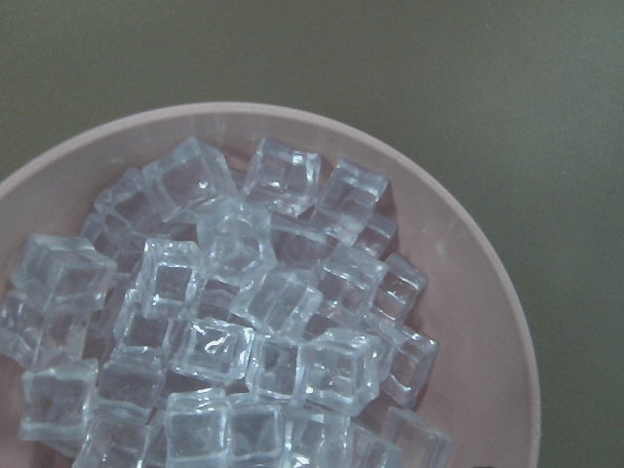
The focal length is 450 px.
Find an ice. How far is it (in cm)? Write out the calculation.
Location: (283, 173)
Opposite edges: (249, 167), (317, 188)
Apparent span = √((317 − 249)² + (188 − 167)²) = 71 px
Physical span ≈ 2.6 cm
Distance = focal length × physical span / apparent span = 450 × 2.6 / 71 = 16.5 cm
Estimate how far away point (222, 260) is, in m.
0.167
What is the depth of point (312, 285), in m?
0.176
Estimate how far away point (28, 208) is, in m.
0.141
